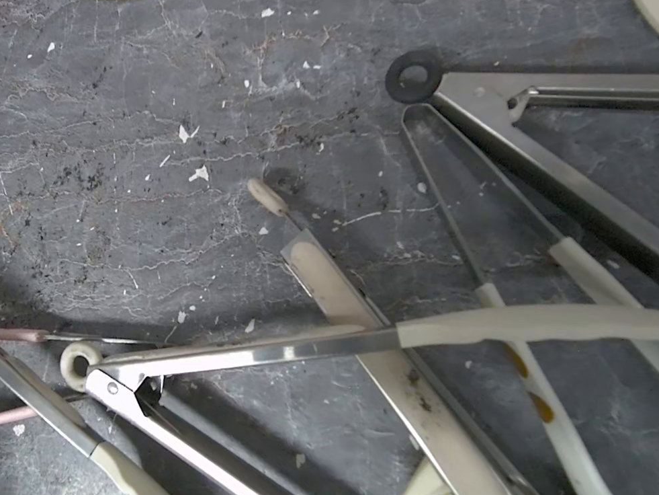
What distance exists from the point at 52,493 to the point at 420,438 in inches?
7.36

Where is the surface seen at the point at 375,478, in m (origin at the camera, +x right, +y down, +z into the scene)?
(0.018, 0.095, 0.211)

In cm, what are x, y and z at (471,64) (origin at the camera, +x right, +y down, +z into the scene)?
(6.1, -7.9, 24.0)

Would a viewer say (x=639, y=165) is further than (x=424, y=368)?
Yes

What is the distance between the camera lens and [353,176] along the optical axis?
0.763 feet

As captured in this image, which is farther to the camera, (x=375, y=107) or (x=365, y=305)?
(x=375, y=107)

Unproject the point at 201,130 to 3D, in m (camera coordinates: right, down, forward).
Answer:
(-0.070, -0.060, 0.238)

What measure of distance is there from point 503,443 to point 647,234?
0.090 m

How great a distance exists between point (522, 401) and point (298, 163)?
0.137m

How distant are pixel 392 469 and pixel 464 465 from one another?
0.135 ft

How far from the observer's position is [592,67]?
239mm

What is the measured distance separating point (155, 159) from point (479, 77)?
158 millimetres

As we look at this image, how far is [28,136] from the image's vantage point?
241mm

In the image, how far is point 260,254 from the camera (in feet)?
0.744

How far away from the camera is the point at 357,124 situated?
23.7 cm

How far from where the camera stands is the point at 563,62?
0.240m

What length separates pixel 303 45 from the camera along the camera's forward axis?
0.244 m

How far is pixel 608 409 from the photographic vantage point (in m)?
0.214

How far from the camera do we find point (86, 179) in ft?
0.772

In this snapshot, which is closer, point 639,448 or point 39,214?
point 639,448

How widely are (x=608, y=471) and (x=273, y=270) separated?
0.150 metres
